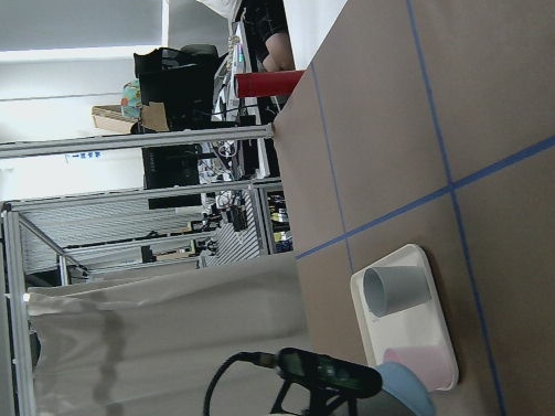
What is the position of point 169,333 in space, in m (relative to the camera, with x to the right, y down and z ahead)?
(-0.406, 0.473, 1.898)

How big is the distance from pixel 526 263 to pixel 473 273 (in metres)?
0.10

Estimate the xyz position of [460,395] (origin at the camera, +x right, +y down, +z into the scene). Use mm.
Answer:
(262, 269, 730)

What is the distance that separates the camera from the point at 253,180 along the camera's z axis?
83.46 inches

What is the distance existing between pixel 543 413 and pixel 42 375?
1.69 metres

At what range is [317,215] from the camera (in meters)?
1.24

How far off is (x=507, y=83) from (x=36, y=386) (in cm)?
179.2

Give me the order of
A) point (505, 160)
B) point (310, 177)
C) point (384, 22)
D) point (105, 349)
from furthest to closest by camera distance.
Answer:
point (105, 349)
point (310, 177)
point (384, 22)
point (505, 160)

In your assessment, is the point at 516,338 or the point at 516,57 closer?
the point at 516,57

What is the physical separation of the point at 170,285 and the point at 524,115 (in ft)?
5.09

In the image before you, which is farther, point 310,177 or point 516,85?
point 310,177

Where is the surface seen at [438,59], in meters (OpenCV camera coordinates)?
(0.215, -0.199, 0.691)

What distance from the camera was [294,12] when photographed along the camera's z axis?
4.968ft

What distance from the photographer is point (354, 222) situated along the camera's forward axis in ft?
3.37

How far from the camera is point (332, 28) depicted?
1.02m

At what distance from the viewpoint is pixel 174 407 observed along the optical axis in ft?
6.08

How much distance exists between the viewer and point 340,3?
1.21 metres

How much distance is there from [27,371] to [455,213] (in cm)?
164.5

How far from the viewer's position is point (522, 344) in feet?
1.96

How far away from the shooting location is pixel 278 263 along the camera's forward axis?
1.98m

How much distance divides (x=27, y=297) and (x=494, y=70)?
1726mm

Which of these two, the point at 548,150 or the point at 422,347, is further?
the point at 422,347

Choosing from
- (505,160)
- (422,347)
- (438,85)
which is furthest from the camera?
(422,347)
